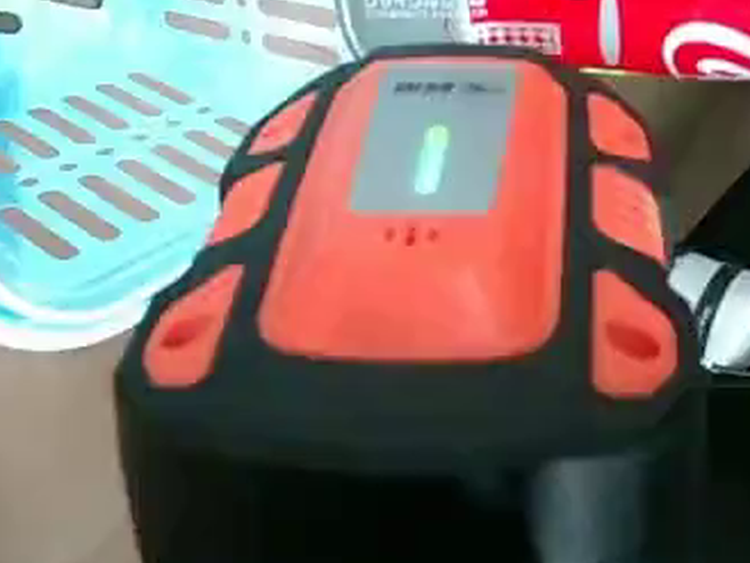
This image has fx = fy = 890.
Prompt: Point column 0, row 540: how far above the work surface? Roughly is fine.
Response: Its height is 0 millimetres.

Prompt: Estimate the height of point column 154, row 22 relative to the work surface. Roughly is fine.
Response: It's 17 millimetres up.

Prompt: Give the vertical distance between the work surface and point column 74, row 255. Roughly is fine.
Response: Its height is 148 millimetres.

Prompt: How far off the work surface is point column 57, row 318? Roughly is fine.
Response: Its height is 187 millimetres.

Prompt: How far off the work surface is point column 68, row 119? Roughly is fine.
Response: It's 44 millimetres up.

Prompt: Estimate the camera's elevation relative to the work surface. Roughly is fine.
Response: It's 457 millimetres up.

